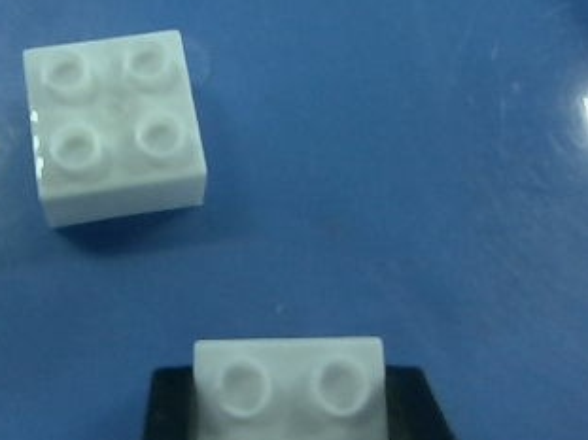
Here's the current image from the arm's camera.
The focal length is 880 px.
In which horizontal direction must the white block at column 116, row 138 be translated to be centred in the frame? Answer: right
Does the white block at column 116, row 138 have a width below 0.7 inches? Answer: nope
